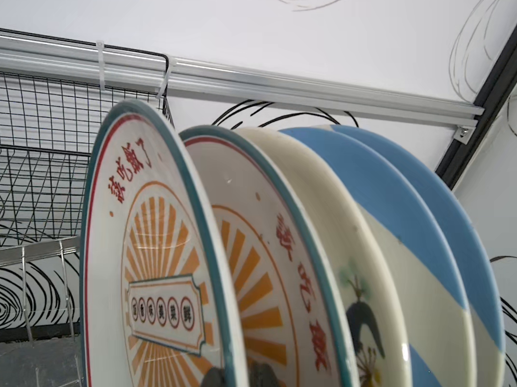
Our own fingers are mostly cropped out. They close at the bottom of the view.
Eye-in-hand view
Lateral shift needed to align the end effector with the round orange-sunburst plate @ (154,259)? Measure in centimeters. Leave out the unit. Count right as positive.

-3.9

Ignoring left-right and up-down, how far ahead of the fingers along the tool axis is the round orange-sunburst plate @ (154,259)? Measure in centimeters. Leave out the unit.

6.8

